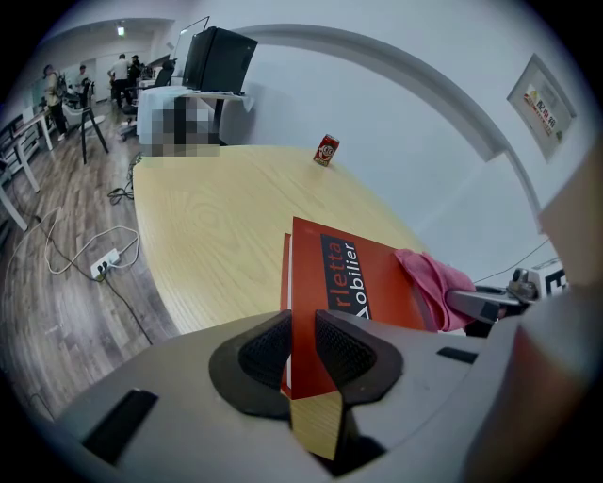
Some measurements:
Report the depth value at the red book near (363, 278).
156 millimeters
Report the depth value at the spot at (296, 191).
268 millimeters
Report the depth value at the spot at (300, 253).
141 millimeters
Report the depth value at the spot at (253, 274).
146 millimeters
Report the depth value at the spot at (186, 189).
168 millimeters
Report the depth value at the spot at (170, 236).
125 millimeters
